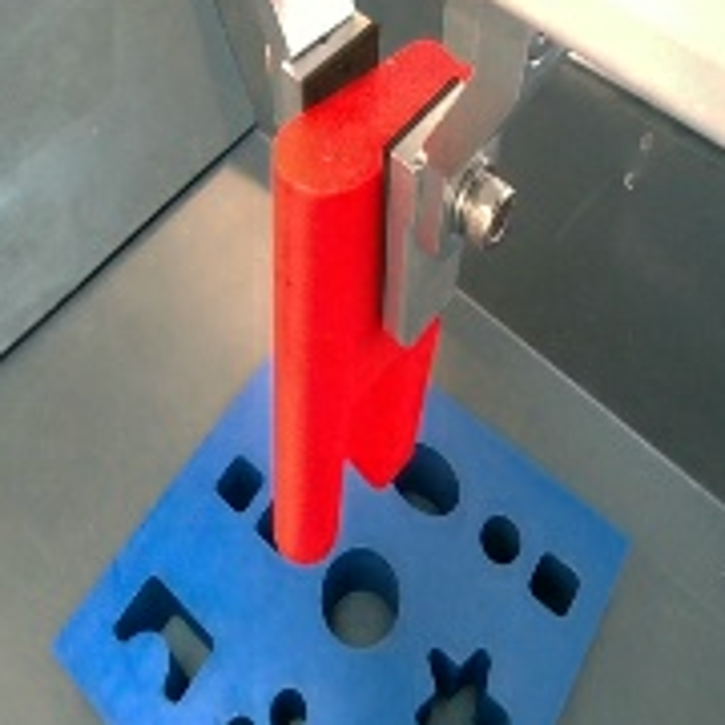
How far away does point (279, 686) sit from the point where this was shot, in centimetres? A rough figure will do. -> 31 centimetres.
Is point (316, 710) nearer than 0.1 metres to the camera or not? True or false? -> False.
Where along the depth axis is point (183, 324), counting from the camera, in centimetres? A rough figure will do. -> 48 centimetres.
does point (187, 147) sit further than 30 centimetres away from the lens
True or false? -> True.
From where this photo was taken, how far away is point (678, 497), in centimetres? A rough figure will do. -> 41 centimetres.
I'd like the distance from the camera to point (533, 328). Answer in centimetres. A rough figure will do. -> 46 centimetres.
